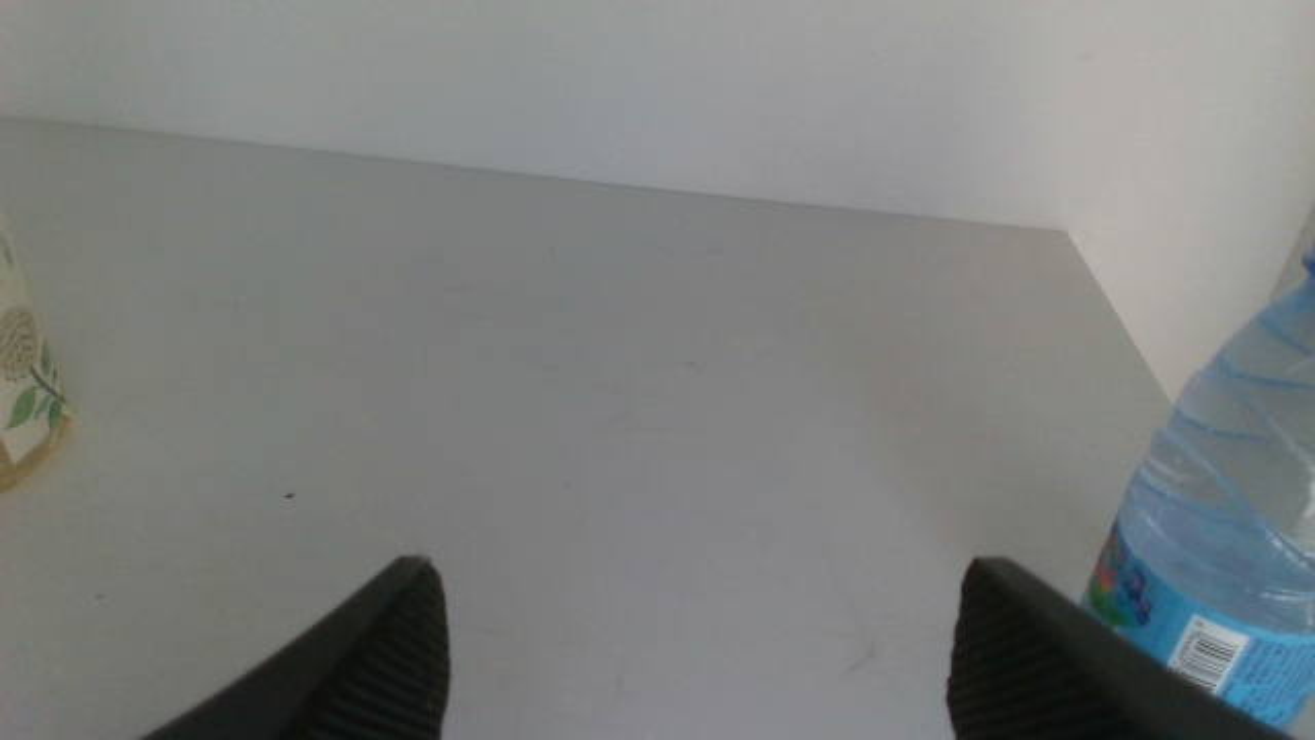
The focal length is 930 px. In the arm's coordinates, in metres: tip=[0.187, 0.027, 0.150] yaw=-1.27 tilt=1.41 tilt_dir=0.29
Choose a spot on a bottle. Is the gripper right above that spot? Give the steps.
Bottle: pixel (33, 403)
Going straight down, the gripper lands: below the picture
Offset right in the picture: about -0.232 m
Offset up in the picture: about 0.209 m
Picture right, in the arm's axes = (cos(yaw), sin(yaw)) = (cos(-1.27), sin(-1.27)) = (0.296, -0.955)
Picture up, in the arm's axes = (-sin(yaw), cos(yaw)) = (0.955, 0.296)
Move = offset right * picture right + offset up * picture up = -0.232 * (0.296, -0.955) + 0.209 * (0.955, 0.296) = (0.131, 0.283) m
Target = tip + move = (0.187, 0.027) + (0.131, 0.283) = (0.318, 0.310) m
Length of the move = sqrt(0.131^2 + 0.283^2) = 0.312 m
Lined up (within 0.02 m)? 0.312 >= 0.02, so no
